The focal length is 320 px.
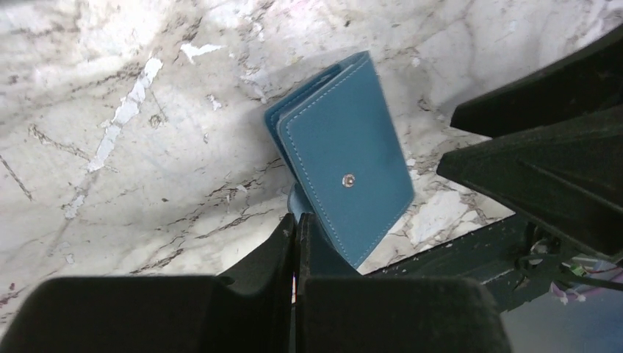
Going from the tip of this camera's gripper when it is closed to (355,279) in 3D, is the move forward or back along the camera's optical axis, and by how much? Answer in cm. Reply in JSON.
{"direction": "back", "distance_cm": 11.5}

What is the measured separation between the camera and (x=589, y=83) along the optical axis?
0.158 metres

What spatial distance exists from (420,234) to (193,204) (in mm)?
176

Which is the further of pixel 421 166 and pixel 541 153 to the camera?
pixel 421 166

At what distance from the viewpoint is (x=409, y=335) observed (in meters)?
0.030

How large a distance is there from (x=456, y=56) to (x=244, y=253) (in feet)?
0.623

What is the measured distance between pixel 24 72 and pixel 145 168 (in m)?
0.060

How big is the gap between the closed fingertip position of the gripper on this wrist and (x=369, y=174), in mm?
56

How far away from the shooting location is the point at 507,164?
5.57 inches

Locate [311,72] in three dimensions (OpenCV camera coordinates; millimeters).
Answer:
(-2, -60, 178)

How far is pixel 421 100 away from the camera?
21.3cm

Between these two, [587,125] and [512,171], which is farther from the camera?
[512,171]

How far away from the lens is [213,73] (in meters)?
0.160

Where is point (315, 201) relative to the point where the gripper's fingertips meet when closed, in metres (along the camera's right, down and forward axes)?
(0.008, -0.008, 0.013)

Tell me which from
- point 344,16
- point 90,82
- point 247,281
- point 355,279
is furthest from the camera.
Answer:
point 344,16

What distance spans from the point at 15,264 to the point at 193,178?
3.69 inches

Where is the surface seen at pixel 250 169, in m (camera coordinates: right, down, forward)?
(-0.037, -0.006, 0.185)

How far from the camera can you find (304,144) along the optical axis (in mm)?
152

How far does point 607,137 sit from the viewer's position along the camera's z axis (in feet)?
0.390

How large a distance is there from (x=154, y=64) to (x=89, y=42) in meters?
0.026

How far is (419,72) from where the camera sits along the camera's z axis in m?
0.205

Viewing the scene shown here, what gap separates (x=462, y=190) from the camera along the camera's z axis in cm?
25.9

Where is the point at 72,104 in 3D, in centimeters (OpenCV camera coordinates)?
(-10.9, -3.4, 14.2)

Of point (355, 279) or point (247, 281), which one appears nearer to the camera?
point (355, 279)

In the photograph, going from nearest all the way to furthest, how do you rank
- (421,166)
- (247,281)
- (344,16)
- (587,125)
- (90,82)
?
(247,281), (587,125), (90,82), (344,16), (421,166)

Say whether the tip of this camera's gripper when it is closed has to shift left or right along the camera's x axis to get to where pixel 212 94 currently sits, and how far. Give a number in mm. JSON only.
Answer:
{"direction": "left", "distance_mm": 45}

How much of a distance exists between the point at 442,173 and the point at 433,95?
0.255ft
